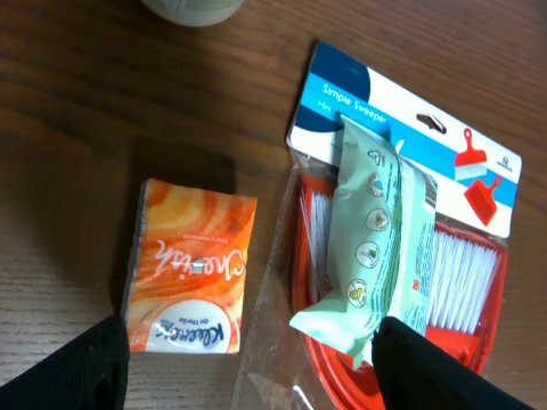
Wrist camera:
estimated 3D distance, the pale green soft pack at [374, 246] to the orange tissue pack at [188, 268]: 3.5 inches
estimated 3D distance, the spot at [250, 285] to the spot at [298, 355]: 2.0 inches
estimated 3D distance, the spot at [475, 46] to the spot at [293, 247]: 8.6 inches
estimated 3D distance, the spot at [368, 245] to the spot at [10, 222]: 6.5 inches
